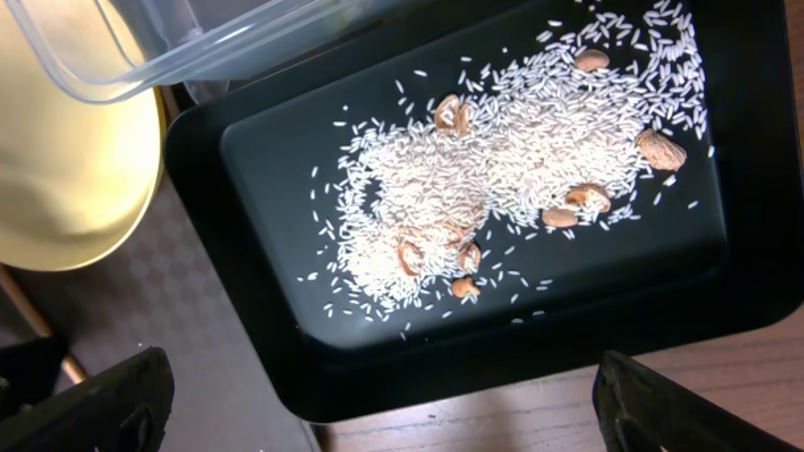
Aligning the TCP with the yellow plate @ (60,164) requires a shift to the left.
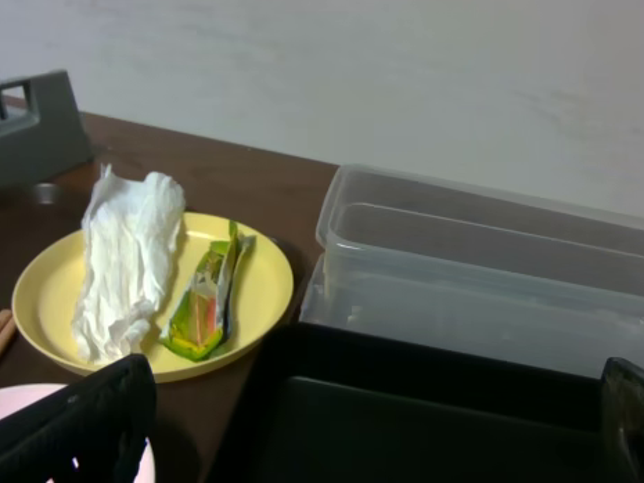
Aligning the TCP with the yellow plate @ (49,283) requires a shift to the left.
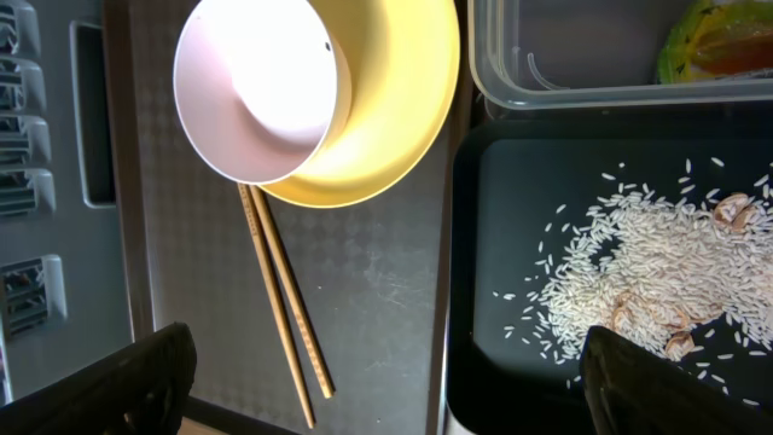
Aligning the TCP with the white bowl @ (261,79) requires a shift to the left.
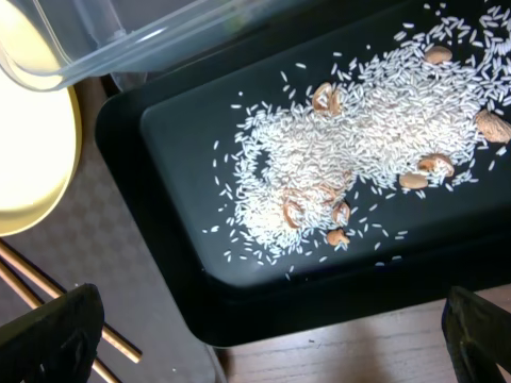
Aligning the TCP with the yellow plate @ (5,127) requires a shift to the left.
